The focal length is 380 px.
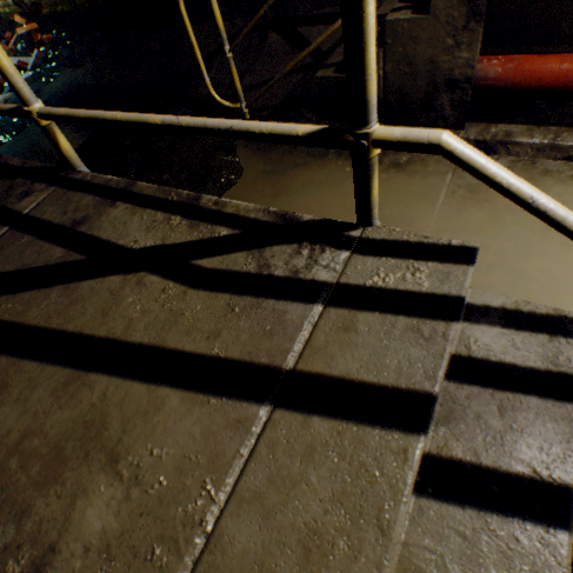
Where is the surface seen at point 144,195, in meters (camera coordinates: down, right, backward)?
(-0.33, -0.51, -1.29)

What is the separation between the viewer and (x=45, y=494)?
743 millimetres

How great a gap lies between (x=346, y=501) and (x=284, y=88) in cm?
335

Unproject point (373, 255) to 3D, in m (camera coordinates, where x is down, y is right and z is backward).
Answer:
(-0.08, 0.21, -0.94)

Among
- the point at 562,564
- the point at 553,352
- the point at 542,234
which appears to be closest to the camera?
the point at 562,564

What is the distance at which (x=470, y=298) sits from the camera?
1017 millimetres

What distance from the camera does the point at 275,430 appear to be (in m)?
0.74

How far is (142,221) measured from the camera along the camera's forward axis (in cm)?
120

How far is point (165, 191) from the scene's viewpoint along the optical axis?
128 cm

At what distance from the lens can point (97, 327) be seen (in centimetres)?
97

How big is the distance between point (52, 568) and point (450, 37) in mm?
2732

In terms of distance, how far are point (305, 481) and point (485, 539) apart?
0.34 m

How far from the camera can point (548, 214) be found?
2.49ft

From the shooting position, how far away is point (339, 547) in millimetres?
623

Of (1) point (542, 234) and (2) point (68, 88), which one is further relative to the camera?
(2) point (68, 88)

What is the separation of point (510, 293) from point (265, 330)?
1.53m

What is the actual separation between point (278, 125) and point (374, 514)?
792mm

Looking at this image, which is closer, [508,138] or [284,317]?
[284,317]

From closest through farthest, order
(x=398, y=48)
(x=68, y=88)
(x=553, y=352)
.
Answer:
(x=553, y=352)
(x=398, y=48)
(x=68, y=88)

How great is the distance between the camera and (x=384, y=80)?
245 centimetres

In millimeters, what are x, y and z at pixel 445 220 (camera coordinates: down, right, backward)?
(-393, 914, -2256)

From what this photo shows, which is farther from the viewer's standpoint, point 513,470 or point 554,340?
point 554,340

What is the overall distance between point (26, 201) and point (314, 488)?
1.50 meters
